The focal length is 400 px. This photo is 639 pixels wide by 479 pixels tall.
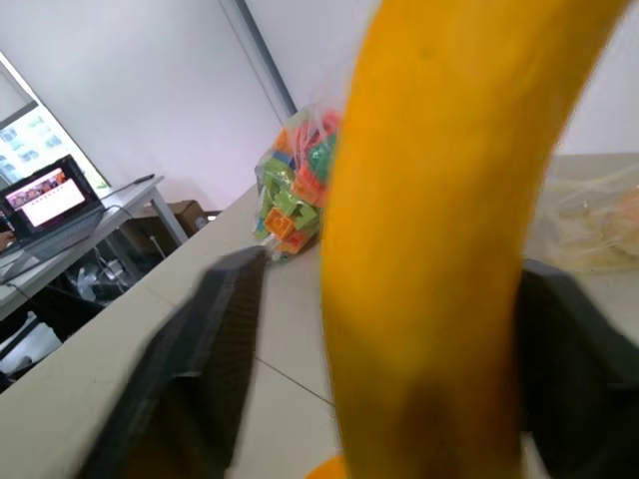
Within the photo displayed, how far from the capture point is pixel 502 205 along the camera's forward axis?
0.211 feet

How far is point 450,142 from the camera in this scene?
6.2cm

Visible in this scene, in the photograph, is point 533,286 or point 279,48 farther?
point 279,48

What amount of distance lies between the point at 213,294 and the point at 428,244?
39 millimetres

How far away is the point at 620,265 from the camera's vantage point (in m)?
0.316

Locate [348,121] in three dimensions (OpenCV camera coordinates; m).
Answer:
(0.006, -0.022, 0.073)

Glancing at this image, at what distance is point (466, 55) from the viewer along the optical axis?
0.198ft

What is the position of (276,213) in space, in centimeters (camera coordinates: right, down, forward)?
(-5.1, -3.4, 51.6)

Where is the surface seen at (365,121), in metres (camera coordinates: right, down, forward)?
(0.009, -0.020, 0.069)

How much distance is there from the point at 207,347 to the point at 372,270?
30mm

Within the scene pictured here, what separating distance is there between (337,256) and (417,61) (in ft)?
0.116

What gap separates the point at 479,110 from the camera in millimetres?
61

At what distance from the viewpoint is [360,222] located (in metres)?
0.068

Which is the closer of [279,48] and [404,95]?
[404,95]

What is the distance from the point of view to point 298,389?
0.343 meters

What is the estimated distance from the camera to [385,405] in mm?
69

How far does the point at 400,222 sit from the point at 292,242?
0.467m

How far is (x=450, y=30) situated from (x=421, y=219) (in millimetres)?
30

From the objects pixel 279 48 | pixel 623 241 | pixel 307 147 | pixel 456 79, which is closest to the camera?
pixel 456 79

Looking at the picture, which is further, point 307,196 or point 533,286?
point 307,196

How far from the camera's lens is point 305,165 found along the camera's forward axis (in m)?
0.465

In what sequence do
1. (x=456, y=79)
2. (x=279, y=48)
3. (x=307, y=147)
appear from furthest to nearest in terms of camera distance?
(x=279, y=48) → (x=307, y=147) → (x=456, y=79)

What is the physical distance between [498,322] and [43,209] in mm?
1457
